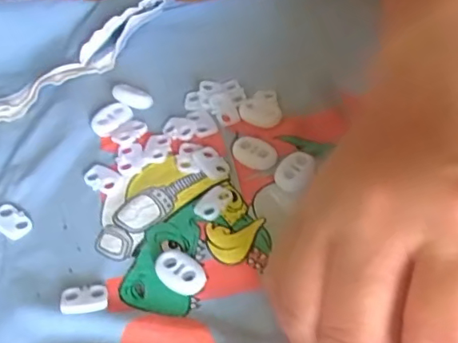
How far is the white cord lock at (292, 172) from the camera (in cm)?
24.4
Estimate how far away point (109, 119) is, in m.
0.264
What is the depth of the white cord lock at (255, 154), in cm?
25.1
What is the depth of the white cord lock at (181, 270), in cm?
21.7
